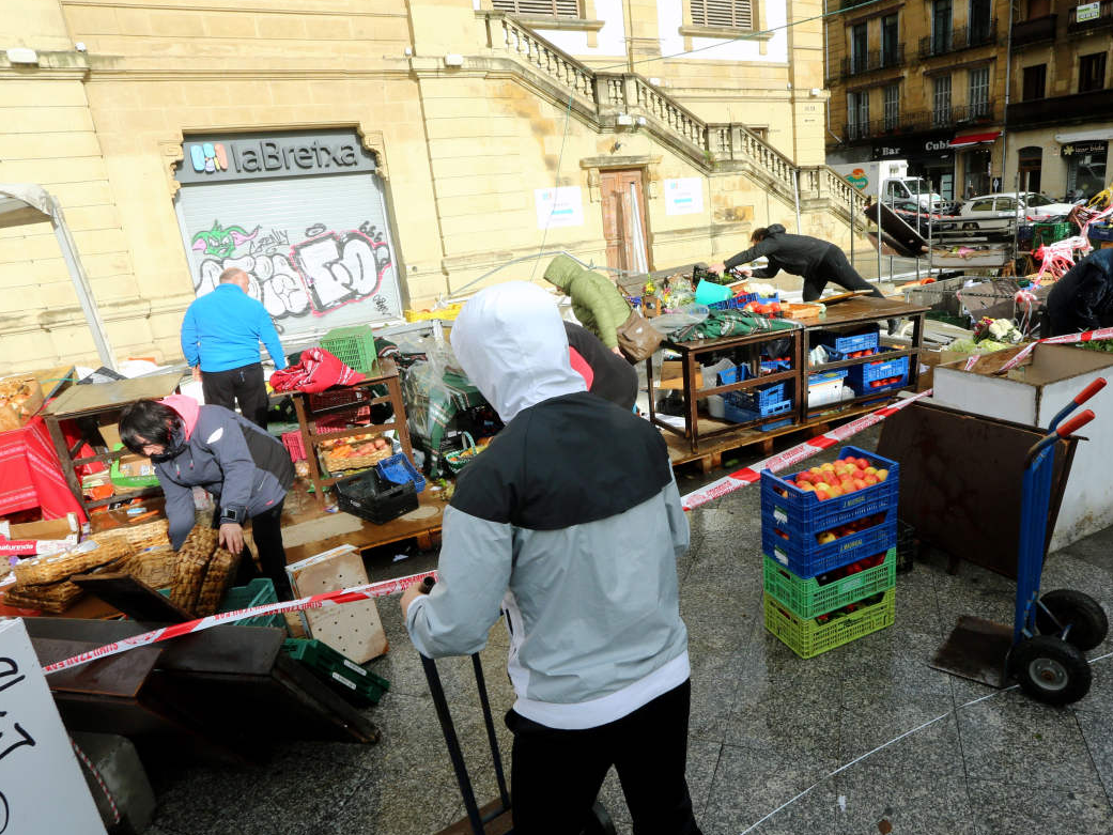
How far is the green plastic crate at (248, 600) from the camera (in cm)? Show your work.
Edges: (228, 590), (284, 626)
Physical size ≈ 39.4 cm
Size in pixels = sqrt((284 - 228)^2 + (626 - 590)^2) = 67 px
Focal length ≈ 720 px
Distance = focal length * physical size / size in pixels = 720 * 39.4 / 67 = 423.4 cm
